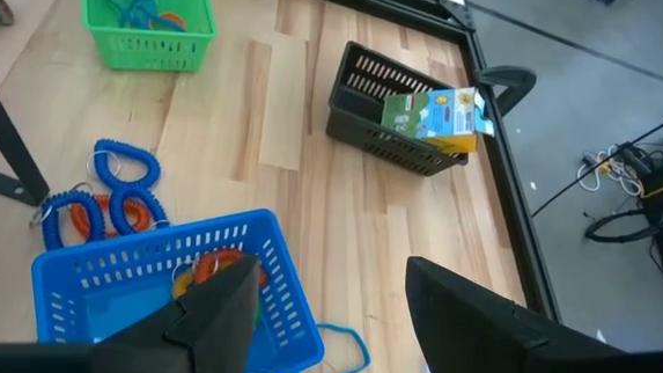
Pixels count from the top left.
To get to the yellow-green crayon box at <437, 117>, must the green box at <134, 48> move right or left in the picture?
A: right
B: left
A: right

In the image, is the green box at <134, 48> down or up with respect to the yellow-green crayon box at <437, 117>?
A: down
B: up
B: up

